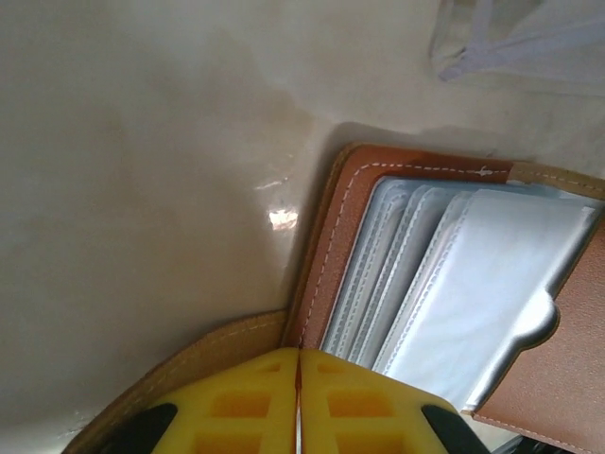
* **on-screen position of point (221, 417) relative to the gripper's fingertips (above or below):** below
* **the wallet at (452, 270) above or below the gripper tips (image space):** above
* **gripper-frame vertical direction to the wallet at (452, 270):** up
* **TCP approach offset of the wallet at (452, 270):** 1 centimetre
